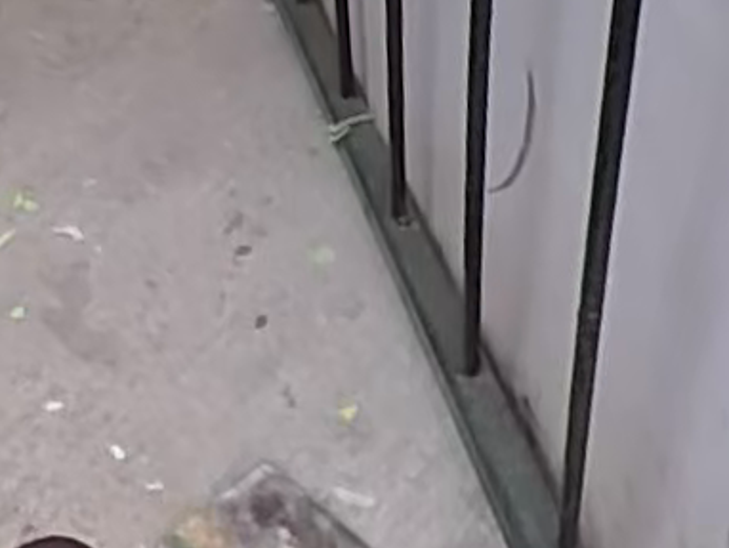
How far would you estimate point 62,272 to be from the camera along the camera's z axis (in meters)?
1.033

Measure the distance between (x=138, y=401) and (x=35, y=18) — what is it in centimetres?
51.7

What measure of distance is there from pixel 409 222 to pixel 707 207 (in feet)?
1.128

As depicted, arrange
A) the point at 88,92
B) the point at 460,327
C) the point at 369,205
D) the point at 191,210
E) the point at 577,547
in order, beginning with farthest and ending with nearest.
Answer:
1. the point at 88,92
2. the point at 191,210
3. the point at 369,205
4. the point at 460,327
5. the point at 577,547

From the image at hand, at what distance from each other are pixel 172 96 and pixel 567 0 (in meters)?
0.573

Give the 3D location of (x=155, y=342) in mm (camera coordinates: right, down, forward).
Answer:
(-152, 49, 967)

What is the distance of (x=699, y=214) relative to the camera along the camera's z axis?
1.941 feet

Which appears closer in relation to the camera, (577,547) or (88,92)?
(577,547)

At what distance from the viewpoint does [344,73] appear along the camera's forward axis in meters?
1.112

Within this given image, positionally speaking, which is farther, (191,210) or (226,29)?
(226,29)

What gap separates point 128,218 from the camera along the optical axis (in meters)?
1.071

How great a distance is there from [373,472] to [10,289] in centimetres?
33.4

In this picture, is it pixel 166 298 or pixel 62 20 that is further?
pixel 62 20

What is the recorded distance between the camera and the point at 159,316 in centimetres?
98.6

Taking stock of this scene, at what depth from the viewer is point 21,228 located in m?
1.065

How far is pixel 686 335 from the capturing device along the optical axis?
0.621 m

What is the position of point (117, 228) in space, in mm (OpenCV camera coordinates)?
(-198, -37, 1061)

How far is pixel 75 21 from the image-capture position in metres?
1.288

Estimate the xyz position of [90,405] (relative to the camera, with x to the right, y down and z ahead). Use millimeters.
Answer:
(-190, 91, 928)

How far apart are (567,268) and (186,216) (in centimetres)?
38.8

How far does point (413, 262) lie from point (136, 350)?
0.219 m

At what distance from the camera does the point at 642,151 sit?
0.586m

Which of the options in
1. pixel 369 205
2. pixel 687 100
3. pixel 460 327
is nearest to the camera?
pixel 687 100
